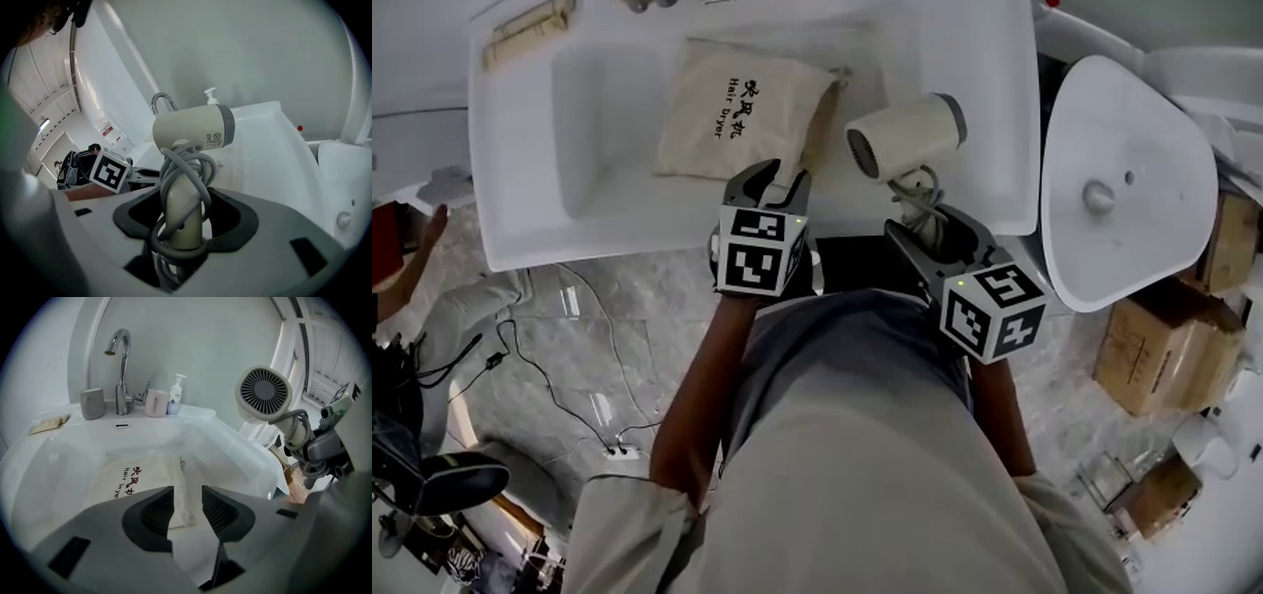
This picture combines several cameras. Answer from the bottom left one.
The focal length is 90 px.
- I'd like to know the width of the pale cup at <155, 403>. Use millimetres. Digits only.
= 77
- please estimate depth for the pale cup at <155, 403>
Use millimetres. Digits only.
= 273
